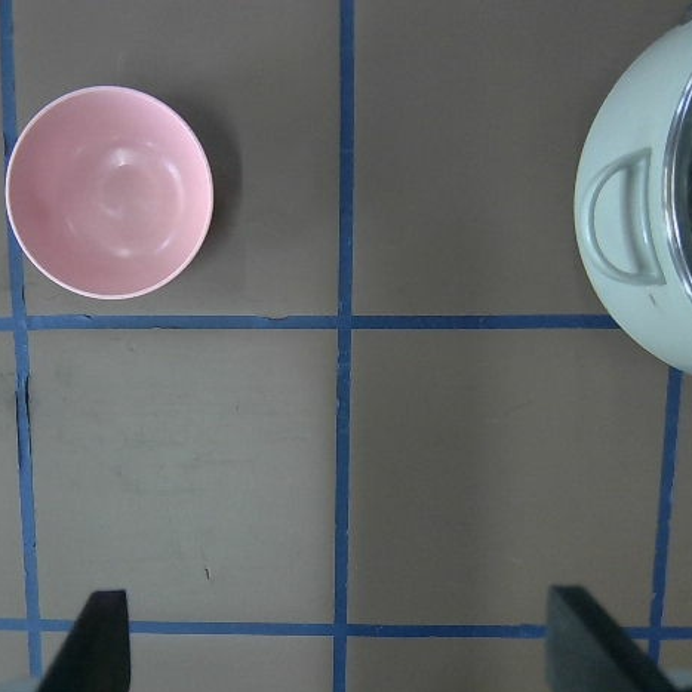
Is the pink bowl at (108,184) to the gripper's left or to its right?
left
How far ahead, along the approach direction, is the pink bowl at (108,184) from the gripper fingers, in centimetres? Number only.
34.0
